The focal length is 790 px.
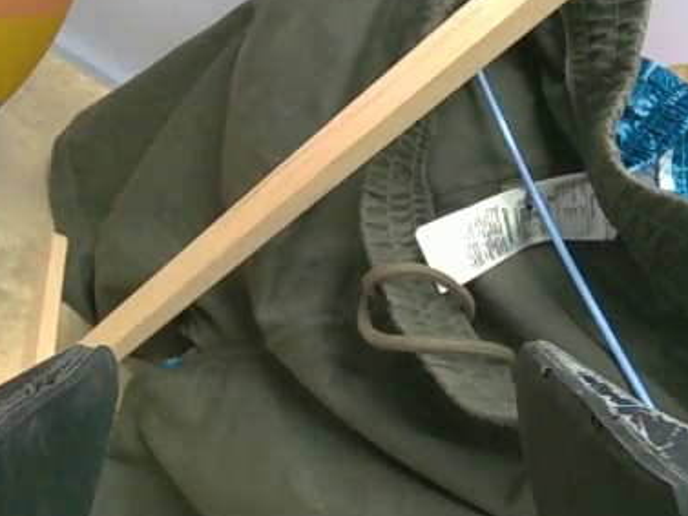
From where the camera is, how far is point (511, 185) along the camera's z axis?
35.8cm

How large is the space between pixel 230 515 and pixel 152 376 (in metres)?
0.109

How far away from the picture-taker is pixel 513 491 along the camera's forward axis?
0.336m

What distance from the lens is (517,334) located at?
1.115ft

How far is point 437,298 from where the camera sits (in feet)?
1.125

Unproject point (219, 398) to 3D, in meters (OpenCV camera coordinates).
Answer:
(-0.067, 0.076, 0.431)

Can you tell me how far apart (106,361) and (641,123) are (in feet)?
1.425

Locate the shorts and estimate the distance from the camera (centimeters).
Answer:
[302,387], 40.4 centimeters

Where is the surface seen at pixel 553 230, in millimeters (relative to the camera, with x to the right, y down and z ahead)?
(93, -12, 347)

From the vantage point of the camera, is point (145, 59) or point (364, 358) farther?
point (145, 59)

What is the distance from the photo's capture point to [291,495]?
38.4 centimetres

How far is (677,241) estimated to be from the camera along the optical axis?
12.27 inches

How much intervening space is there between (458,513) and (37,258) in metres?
0.376

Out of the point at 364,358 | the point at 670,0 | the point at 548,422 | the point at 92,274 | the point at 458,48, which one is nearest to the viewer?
the point at 548,422

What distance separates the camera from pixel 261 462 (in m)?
0.399

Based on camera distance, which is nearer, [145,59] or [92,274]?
[92,274]

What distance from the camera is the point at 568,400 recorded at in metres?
0.115

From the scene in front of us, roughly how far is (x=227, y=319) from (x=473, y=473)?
0.569 ft
